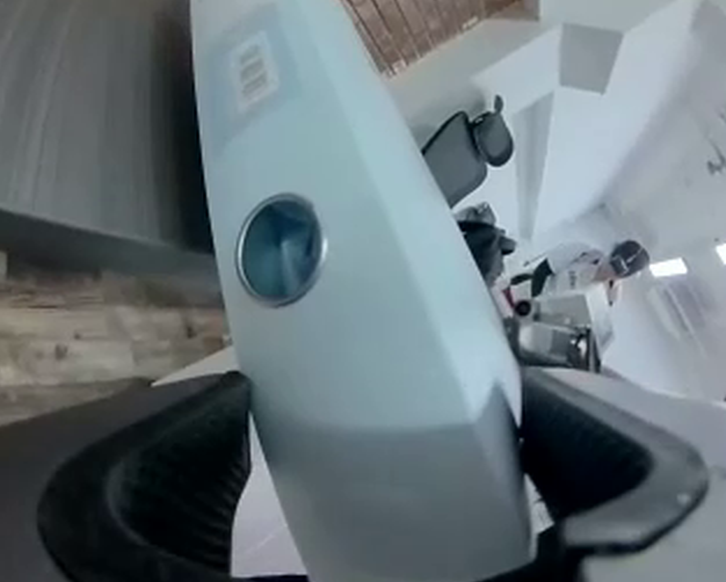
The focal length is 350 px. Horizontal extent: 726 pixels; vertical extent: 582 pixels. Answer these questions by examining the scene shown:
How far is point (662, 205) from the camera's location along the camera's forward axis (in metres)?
3.513

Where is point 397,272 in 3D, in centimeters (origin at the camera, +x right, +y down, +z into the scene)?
(1.0, -0.5, 10.2)

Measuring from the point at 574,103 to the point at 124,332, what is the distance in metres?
2.169

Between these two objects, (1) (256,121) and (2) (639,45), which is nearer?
(1) (256,121)

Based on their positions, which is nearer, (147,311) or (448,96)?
(147,311)

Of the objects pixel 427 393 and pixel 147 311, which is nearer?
pixel 427 393

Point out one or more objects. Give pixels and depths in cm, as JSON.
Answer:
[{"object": "folder", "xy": [346, 281], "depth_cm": 10.6}]

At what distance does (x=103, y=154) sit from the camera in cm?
10.7

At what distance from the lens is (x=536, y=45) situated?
942 millimetres

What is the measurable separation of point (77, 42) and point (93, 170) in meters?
0.068

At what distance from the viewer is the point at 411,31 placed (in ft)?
3.105

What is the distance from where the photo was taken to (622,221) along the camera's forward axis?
186.43 inches

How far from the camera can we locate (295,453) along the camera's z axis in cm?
11.4

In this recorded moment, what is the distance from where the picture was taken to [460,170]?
127.4 cm

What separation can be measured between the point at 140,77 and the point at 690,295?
20.493ft

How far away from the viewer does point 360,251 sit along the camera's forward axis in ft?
0.343

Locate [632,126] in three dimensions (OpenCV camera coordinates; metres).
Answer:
(2.280, -1.273, 2.238)

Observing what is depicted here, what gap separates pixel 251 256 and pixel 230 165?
0.116ft
